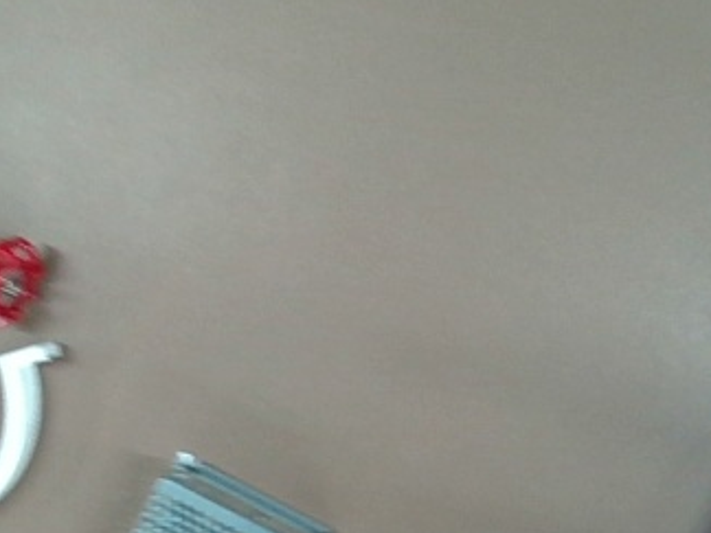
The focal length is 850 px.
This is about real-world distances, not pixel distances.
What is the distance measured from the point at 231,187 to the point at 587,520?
0.273 m

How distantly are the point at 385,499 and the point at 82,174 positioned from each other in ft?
0.820

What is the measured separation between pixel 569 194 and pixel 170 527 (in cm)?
28.1

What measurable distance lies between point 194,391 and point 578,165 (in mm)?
243

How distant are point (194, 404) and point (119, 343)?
2.17 inches

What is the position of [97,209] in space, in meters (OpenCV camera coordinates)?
(-0.145, -0.032, 0.474)

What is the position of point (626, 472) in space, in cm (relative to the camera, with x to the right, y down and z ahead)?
(15.1, 11.6, 47.6)

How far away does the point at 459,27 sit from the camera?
47.3 centimetres

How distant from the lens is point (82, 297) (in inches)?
18.69

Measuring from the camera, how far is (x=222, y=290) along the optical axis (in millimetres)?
475

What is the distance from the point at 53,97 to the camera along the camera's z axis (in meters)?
0.473

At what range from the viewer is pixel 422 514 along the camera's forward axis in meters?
0.476

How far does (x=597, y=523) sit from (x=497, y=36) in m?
0.272

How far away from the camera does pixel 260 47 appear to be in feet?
1.551

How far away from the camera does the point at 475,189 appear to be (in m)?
0.474

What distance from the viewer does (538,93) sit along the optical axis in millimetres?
473

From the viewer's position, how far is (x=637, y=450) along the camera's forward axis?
476mm

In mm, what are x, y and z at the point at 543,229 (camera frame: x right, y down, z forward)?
(100, -19, 474)
